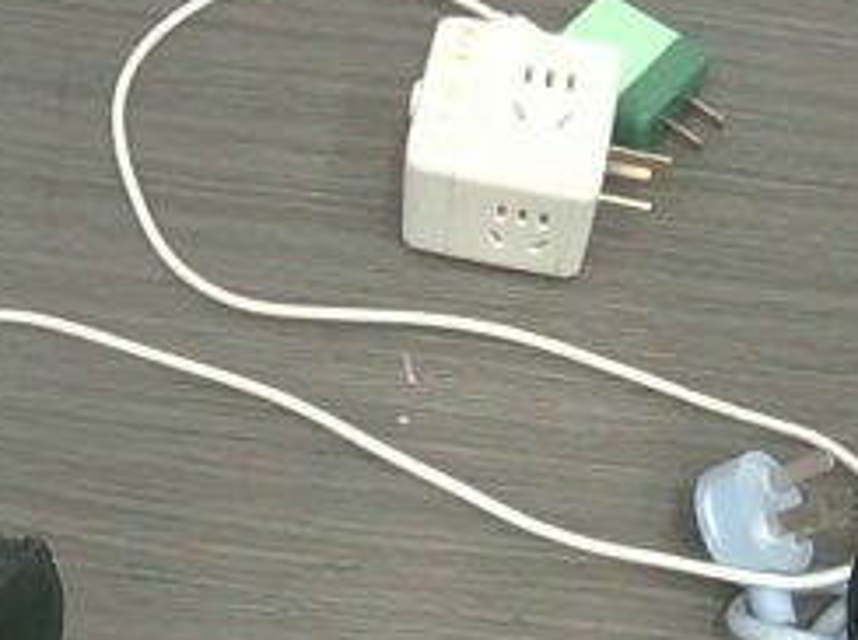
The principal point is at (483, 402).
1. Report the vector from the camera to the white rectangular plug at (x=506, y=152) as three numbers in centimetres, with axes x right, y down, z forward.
(0.6, -7.1, 39.2)
